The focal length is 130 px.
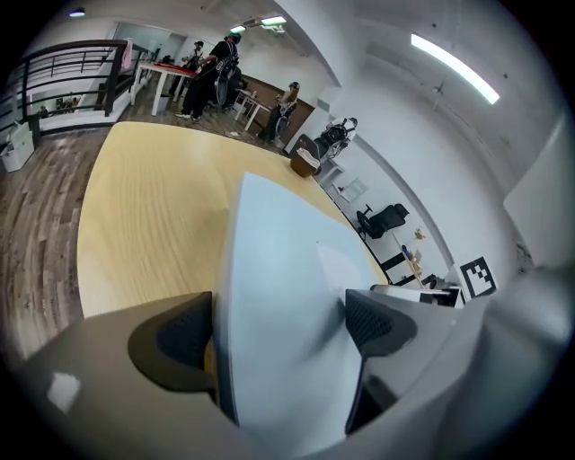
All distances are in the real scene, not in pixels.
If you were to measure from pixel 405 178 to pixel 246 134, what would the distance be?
3.563 meters

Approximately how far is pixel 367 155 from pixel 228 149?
3.204 m

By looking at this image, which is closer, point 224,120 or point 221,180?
point 221,180

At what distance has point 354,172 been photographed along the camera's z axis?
8.889 ft

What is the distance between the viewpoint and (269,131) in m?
2.958

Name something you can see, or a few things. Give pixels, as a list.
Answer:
- folder (279,270)

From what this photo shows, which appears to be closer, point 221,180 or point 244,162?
point 221,180

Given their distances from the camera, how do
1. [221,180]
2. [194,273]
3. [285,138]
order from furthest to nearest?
[285,138]
[221,180]
[194,273]

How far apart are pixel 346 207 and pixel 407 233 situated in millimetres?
1476

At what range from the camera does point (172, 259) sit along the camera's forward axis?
97 mm

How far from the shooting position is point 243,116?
3.802m

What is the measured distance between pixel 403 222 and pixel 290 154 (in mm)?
2335

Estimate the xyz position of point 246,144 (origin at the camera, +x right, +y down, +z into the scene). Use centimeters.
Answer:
(-10.6, -23.5, 33.7)

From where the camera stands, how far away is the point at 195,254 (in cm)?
11.3

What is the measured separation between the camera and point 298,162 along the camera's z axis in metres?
0.418

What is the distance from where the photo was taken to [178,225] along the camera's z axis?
0.116 metres

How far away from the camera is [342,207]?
9.936ft

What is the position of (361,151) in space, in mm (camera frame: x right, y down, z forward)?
(1673, -1669, 2488)
